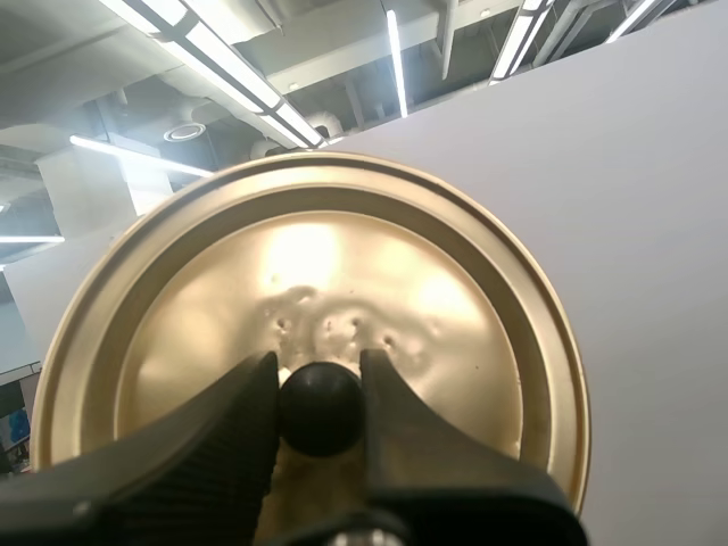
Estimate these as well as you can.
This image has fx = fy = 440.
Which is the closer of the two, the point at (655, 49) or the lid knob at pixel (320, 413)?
lid knob at pixel (320, 413)

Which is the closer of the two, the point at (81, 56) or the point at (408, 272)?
point at (408, 272)

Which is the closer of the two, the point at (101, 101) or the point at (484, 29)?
point at (101, 101)

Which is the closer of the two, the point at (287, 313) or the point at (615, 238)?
point at (287, 313)

